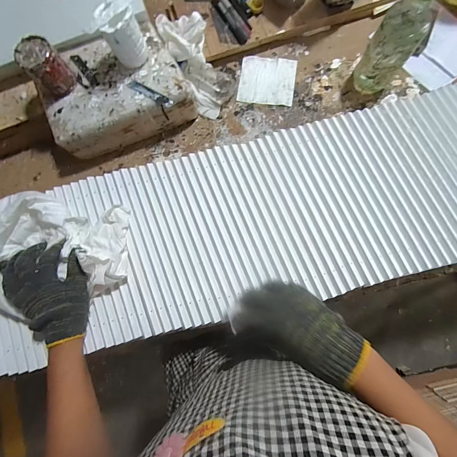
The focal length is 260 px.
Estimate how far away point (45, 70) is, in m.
0.444
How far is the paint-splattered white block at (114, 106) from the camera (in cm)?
55.5
